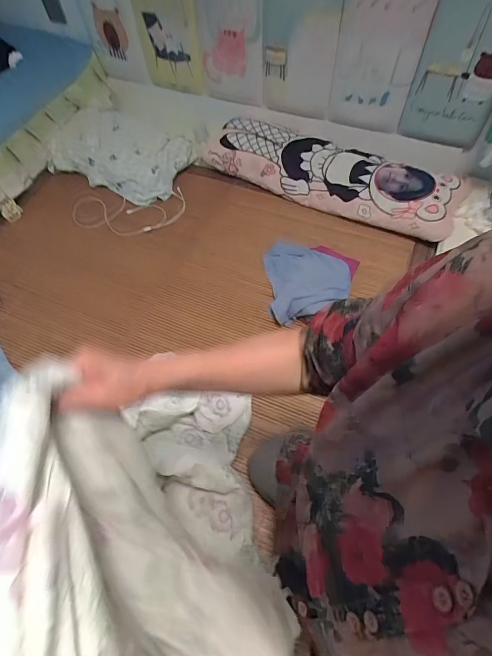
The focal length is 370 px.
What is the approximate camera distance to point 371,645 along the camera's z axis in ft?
0.84

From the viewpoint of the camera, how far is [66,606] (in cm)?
23.5

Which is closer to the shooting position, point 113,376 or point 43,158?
point 113,376

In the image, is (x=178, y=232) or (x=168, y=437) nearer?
(x=168, y=437)

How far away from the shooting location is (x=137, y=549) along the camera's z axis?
383 millimetres

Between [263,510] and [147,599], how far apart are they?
50.4 centimetres

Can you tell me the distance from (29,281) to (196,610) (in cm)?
121.9

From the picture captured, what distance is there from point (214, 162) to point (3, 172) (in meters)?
0.78

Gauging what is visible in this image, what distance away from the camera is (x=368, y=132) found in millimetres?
1440

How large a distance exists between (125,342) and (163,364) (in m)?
0.71

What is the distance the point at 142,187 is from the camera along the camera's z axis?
4.603 ft

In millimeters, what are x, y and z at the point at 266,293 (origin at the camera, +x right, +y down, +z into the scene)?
(64, -107, 1143)

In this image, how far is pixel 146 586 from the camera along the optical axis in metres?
0.37

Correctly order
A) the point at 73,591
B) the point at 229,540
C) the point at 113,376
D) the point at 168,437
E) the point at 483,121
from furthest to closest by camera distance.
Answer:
the point at 483,121 → the point at 168,437 → the point at 229,540 → the point at 113,376 → the point at 73,591

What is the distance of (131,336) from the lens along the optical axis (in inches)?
43.19

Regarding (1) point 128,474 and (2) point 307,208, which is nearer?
(1) point 128,474

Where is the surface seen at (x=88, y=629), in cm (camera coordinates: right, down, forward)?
(-10.2, 19.4, 23.5)

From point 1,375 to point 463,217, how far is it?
57.91 inches

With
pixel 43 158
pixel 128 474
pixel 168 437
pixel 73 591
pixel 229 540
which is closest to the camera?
pixel 73 591

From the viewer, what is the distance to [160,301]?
1.14 m

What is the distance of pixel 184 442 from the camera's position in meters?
0.84

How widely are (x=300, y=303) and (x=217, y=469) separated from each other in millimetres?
492

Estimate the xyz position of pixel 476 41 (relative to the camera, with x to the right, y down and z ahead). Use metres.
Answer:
(0.611, -0.762, 0.971)
